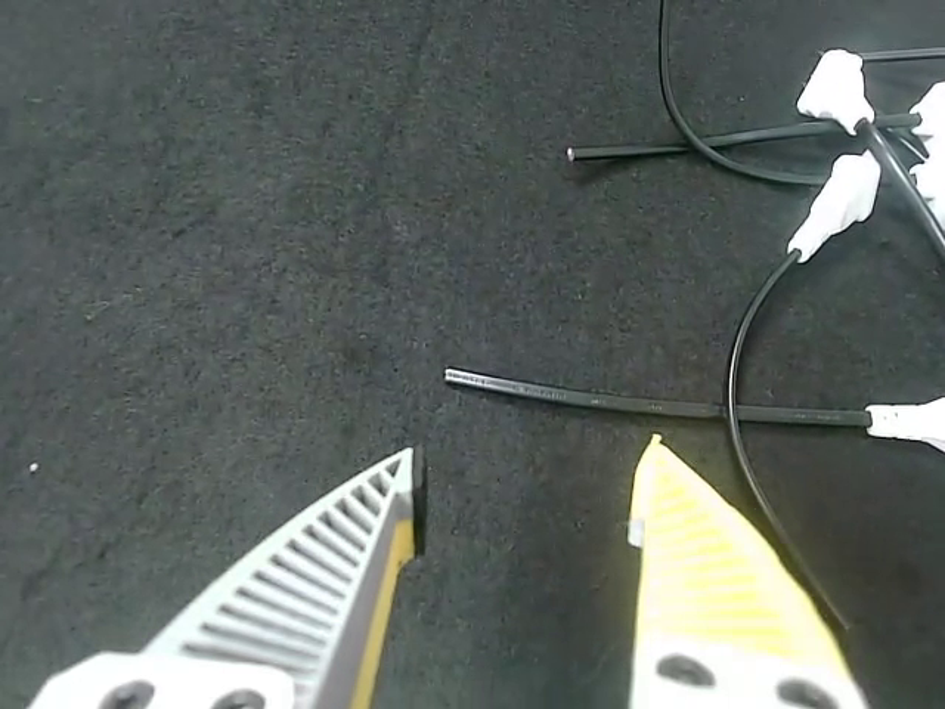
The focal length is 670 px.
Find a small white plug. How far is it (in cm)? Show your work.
Position in the image: (834, 92)
Edges: (832, 118), (860, 56)
Size in pixels = sqrt((860 - 832)^2 + (118 - 56)^2) = 68 px
Physical size: about 2.6 cm
Distance = focal length * physical size / size in pixels = 670 * 2.6 / 68 = 25.6 cm
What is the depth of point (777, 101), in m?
0.26
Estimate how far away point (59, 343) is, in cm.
21.6
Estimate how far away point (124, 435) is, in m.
0.20
